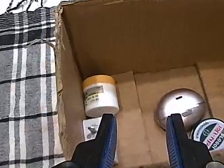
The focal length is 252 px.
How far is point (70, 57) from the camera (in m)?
0.231
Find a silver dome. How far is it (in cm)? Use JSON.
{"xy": [179, 105], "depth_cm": 29.5}
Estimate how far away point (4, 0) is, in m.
0.419
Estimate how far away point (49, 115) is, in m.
0.311
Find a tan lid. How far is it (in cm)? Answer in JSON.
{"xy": [99, 80], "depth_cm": 28.5}
